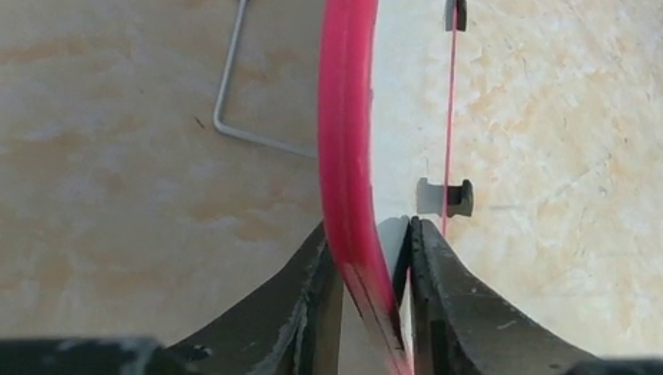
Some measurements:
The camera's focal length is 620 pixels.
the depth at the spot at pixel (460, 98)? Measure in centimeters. About 45.4 cm from the camera.
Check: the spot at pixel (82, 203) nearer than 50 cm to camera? Yes.
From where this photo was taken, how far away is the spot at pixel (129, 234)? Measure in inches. I'd say 12.0 in.
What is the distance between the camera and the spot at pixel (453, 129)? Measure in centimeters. Maybe 43.8 cm.
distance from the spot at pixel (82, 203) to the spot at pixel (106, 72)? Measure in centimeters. Roughly 7.4 cm in a straight line.
